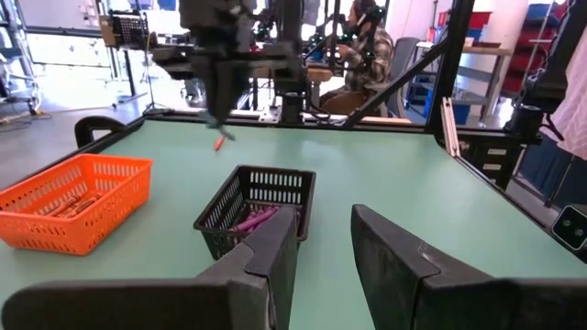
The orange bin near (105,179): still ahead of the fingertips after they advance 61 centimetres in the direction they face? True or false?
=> false
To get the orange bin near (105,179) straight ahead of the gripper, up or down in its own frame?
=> down
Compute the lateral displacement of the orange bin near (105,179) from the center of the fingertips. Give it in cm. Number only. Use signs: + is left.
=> 29.3
